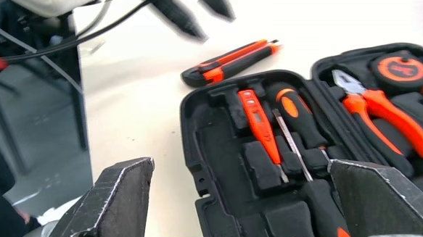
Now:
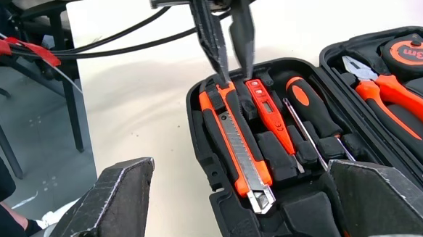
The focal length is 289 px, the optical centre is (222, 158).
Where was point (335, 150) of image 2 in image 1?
[319, 161]
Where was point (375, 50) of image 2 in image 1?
[365, 65]
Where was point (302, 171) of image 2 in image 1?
[286, 180]
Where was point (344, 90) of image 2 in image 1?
[332, 103]
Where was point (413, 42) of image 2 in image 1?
[401, 58]
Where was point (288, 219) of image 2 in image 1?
[269, 226]
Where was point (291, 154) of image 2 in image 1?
[276, 164]
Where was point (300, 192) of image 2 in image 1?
[283, 200]
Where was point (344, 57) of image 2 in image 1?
[334, 71]
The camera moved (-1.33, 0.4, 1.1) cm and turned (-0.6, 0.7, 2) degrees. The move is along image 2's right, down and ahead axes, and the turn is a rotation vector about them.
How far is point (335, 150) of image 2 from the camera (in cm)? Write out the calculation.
Match in image 1: (319, 161)
Lens distortion: small
Corrected for the turn = (319, 161) rotated by (0.6, -0.7, -2) degrees = (315, 155)
Shift in x = 315 - 335 = -20 px
Pixels from centre = 315 - 222 = 93 px
Depth = (focal length * move right - pixels from centre * move ahead) / shift = (289 * (-1.33) - 93 * 1.1) / (-20) = (-384.37 - 102.3) / (-20) = -486.67 / (-20) = 24.3 cm
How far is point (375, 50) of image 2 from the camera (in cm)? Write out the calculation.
Match in image 1: (365, 65)
Lens distortion: small
Corrected for the turn = (365, 65) rotated by (0.6, -0.7, -2) degrees = (358, 57)
Shift in x = 358 - 375 = -17 px
Pixels from centre = 358 - 222 = 136 px
Depth = (focal length * move right - pixels from centre * move ahead) / shift = (289 * (-1.33) - 136 * 1.1) / (-17) = (-384.37 - 149.6) / (-17) = -533.97 / (-17) = 31.4 cm
